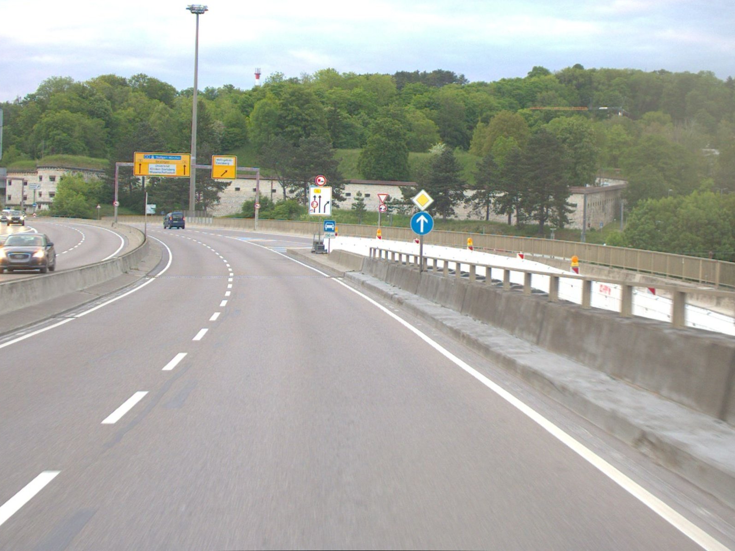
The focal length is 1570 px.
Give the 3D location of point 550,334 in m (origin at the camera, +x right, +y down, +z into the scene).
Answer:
(2.50, 0.81, 21.57)

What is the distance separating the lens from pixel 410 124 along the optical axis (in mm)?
39957

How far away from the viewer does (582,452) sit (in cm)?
1180

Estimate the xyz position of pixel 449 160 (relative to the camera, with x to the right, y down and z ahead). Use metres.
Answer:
(2.10, -2.92, 40.00)

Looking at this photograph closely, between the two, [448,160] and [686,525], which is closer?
[686,525]

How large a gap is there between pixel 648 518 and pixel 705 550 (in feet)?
2.83

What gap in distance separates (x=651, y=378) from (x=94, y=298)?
23876mm

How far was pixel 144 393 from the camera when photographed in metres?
16.1

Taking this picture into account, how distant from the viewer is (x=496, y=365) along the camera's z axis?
790 inches

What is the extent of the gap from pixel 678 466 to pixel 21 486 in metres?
4.51

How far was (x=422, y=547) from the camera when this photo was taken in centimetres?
804

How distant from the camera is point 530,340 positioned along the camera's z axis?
73.2 ft

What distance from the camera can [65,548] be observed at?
7927mm

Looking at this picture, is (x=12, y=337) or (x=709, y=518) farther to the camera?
(x=12, y=337)

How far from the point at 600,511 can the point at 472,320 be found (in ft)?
60.2

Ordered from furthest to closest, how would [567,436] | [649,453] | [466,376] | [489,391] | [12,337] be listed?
[12,337] → [466,376] → [489,391] → [567,436] → [649,453]

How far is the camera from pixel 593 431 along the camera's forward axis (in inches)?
519

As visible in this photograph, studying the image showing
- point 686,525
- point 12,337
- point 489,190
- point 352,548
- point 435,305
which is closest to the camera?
point 352,548

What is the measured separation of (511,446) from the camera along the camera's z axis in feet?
39.7

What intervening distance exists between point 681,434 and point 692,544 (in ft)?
11.3

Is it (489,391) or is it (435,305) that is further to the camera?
(435,305)

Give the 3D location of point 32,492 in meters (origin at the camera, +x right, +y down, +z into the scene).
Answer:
(-2.07, 1.33, 9.71)

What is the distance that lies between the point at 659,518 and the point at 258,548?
2.42m
